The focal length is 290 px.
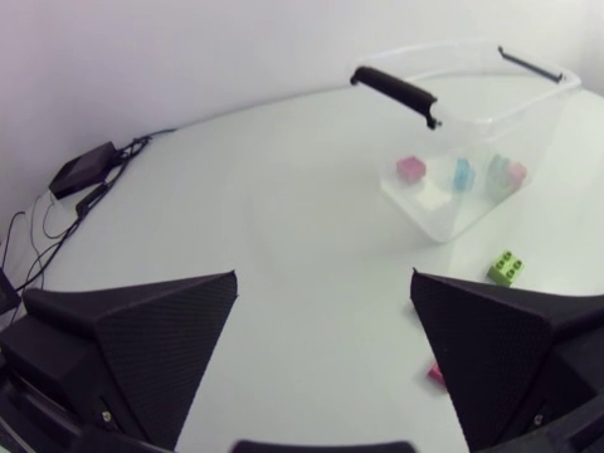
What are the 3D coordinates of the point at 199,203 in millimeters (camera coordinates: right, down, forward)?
(-173, -37, 457)

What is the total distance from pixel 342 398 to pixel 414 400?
0.216ft

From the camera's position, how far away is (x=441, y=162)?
0.40 meters

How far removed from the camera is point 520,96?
0.31 metres

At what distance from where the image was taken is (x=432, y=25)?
0.52 metres

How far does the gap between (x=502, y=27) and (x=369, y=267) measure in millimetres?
777

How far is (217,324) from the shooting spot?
9.1 cm

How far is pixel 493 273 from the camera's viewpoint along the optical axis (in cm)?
25.7

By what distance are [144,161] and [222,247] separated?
416 mm

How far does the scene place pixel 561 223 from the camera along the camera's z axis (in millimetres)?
274

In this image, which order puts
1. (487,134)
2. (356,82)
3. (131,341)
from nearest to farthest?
(131,341) → (487,134) → (356,82)

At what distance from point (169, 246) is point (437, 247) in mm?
376

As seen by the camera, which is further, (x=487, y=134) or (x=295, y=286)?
(x=295, y=286)

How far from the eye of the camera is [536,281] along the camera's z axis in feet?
0.79

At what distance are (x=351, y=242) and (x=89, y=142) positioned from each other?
2.792ft

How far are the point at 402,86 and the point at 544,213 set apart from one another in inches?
11.40

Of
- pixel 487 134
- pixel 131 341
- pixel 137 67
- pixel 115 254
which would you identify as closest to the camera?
pixel 131 341

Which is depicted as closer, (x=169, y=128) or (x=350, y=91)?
(x=350, y=91)

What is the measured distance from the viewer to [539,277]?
244mm

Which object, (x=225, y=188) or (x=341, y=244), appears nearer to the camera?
(x=341, y=244)

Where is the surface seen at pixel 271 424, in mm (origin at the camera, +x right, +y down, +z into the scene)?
(-32, 188, 221)

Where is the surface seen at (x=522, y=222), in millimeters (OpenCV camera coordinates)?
(292, 0, 296)

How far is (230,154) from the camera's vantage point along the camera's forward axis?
1.771 feet
